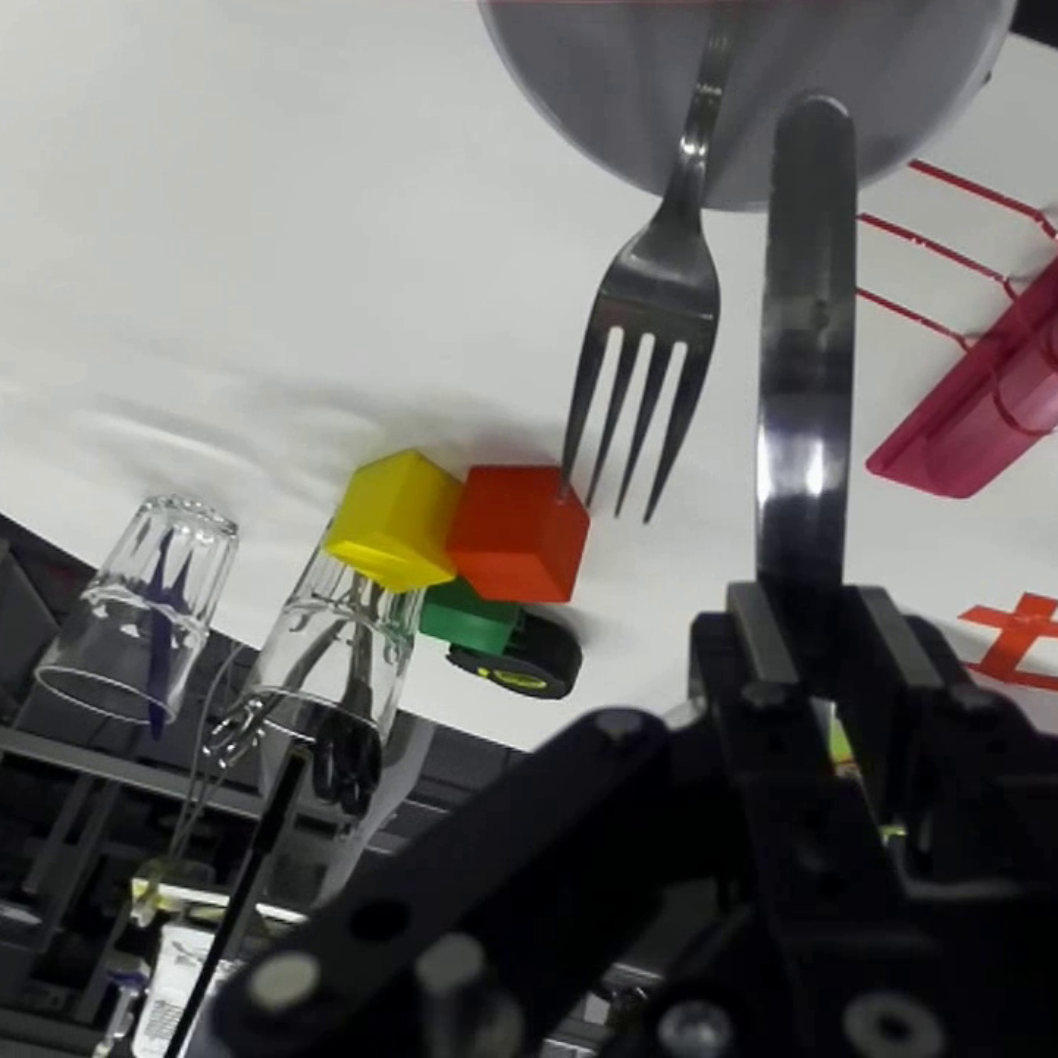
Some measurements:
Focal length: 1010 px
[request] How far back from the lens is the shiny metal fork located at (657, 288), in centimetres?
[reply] around 19.8 cm
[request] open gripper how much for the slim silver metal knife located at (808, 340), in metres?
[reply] around 0.015 m
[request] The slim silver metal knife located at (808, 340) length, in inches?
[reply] around 3.1 in
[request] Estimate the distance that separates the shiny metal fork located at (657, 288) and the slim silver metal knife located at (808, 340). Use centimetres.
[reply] around 4.6 cm
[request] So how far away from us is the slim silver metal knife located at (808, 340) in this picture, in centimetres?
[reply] around 16.1 cm
